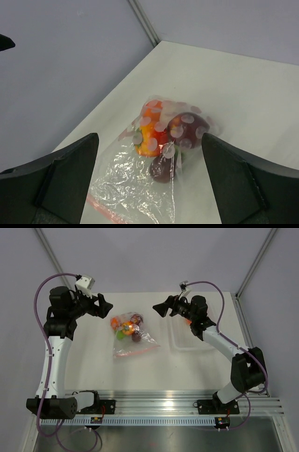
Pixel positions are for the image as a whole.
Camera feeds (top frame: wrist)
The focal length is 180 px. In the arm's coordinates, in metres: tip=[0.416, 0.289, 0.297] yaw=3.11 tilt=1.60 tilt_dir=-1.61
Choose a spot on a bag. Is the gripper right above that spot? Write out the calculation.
Bag: at (124, 179)
Where the gripper would land: (218, 214)
Offset right in the picture ≈ -0.216 m
Offset up in the picture ≈ 0.107 m
Picture right, in the arm's axes = (cos(yaw), sin(yaw)) = (cos(3.11), sin(3.11)) = (-1.000, 0.032)
Picture up, in the arm's axes = (-sin(yaw), cos(yaw)) = (-0.032, -1.000)
Move = offset right * picture right + offset up * picture up = -0.216 * (-1.000, 0.032) + 0.107 * (-0.032, -1.000) = (0.213, -0.114) m
New position = tip + move = (0.416, 0.289) + (0.213, -0.114) = (0.629, 0.175) m
Length of the move = sqrt(0.213^2 + (-0.114)^2) = 0.242 m
Lined up (within 0.02 m)? 0.242 >= 0.02, so no
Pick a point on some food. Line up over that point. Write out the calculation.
Food: at (154, 133)
Where the gripper would land: (218, 214)
Offset right in the picture ≈ -0.086 m
Offset up in the picture ≈ 0.156 m
Picture right, in the arm's axes = (cos(yaw), sin(yaw)) = (cos(3.11), sin(3.11)) = (-1.000, 0.032)
Picture up, in the arm's axes = (-sin(yaw), cos(yaw)) = (-0.032, -1.000)
Move = offset right * picture right + offset up * picture up = -0.086 * (-1.000, 0.032) + 0.156 * (-0.032, -1.000) = (0.081, -0.159) m
New position = tip + move = (0.416, 0.289) + (0.081, -0.159) = (0.497, 0.130) m
Length of the move = sqrt(0.081^2 + (-0.159)^2) = 0.178 m
Already lined up (within 0.02 m)? 0.178 >= 0.02, so no
